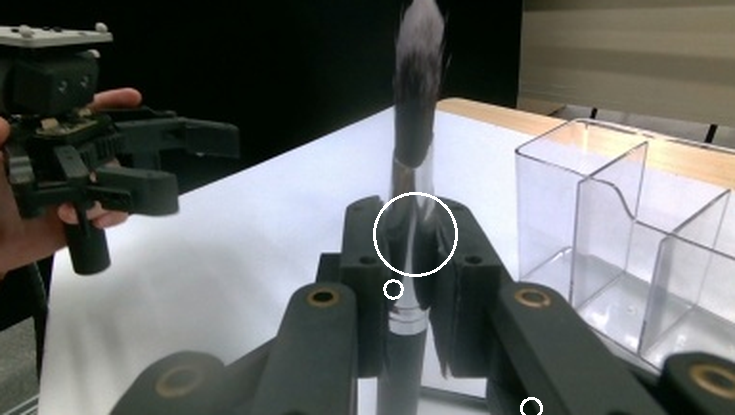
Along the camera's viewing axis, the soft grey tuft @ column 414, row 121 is 7.3 cm out.
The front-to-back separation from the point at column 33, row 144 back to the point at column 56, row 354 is 7.6 cm.
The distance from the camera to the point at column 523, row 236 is 26.1 cm.
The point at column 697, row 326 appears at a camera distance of 18.3 cm.
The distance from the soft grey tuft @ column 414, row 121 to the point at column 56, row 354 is 36.7 cm.
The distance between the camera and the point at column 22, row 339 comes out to 140.0 cm.
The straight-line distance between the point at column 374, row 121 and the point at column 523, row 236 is 38.2 cm.
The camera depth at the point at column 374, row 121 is 60.4 cm.
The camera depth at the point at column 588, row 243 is 21.7 cm.
